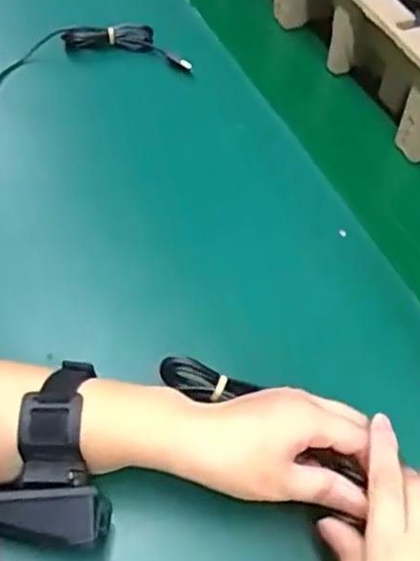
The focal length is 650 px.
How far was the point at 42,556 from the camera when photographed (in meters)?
0.415

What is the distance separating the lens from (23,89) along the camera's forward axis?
621 millimetres

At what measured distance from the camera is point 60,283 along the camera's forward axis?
651 mm

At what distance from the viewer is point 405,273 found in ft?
2.165

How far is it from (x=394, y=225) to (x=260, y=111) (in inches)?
7.21

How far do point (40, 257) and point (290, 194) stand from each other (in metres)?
0.249

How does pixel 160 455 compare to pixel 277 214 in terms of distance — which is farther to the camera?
pixel 277 214

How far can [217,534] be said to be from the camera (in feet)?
1.427

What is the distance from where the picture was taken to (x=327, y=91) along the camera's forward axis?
699 millimetres

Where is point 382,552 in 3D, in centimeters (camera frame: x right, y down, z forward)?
(8.5, 13.2, 33.4)

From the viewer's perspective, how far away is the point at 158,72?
647mm

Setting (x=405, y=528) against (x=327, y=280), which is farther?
(x=327, y=280)

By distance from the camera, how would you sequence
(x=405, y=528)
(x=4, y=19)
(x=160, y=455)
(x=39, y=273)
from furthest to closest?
(x=4, y=19) → (x=39, y=273) → (x=160, y=455) → (x=405, y=528)

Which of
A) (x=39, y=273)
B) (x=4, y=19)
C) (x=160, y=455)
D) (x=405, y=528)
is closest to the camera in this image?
(x=405, y=528)

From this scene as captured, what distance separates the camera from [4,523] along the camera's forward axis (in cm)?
38.1

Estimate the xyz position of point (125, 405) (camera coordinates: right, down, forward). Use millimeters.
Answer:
(-50, 72, 394)

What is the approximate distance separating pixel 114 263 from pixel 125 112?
0.495 ft

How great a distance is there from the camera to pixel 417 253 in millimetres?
654

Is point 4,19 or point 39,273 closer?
point 39,273

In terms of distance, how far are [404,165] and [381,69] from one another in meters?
0.104

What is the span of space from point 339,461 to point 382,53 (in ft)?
1.385

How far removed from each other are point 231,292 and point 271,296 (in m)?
0.041

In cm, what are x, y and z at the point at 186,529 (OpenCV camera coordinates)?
(-1.5, 15.7, 43.5)
